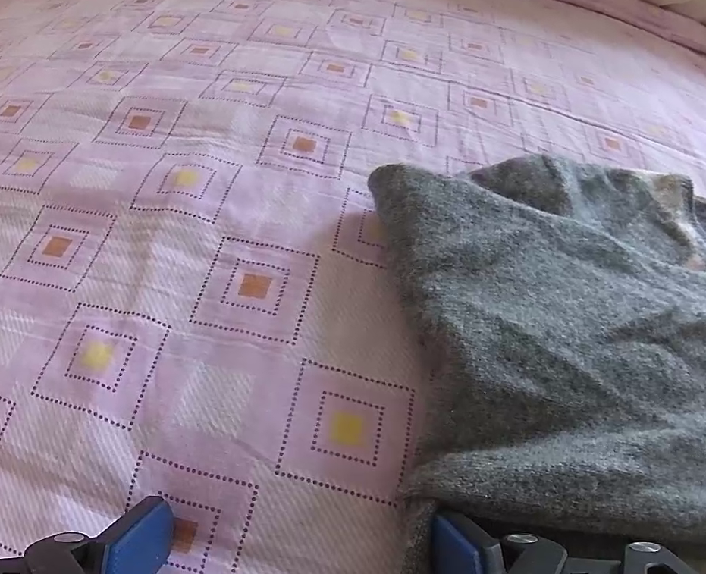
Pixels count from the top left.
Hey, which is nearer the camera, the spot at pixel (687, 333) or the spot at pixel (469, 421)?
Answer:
the spot at pixel (469, 421)
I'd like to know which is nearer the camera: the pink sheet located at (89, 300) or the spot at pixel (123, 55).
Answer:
the pink sheet located at (89, 300)
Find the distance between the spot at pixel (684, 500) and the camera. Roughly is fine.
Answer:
around 137 millimetres
